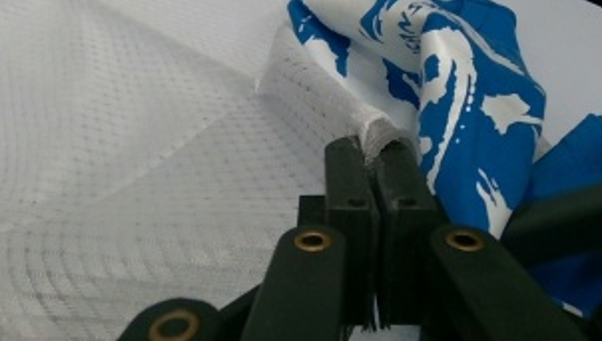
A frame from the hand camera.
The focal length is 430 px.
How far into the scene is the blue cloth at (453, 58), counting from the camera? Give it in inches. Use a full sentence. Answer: Relative to the camera, the blue cloth at (453, 58) sits at a depth of 4.3 inches.
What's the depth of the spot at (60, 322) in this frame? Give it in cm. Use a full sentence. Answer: The camera sees the spot at (60, 322) at a depth of 16.4 centimetres.
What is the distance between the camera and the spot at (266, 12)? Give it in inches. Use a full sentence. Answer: Relative to the camera, the spot at (266, 12) sits at a depth of 11.3 inches.
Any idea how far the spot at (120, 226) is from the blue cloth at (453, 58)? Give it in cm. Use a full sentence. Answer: Between the spot at (120, 226) and the blue cloth at (453, 58), the distance is 14.9 centimetres.
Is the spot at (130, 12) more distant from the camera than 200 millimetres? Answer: Yes.
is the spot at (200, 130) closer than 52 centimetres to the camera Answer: Yes.
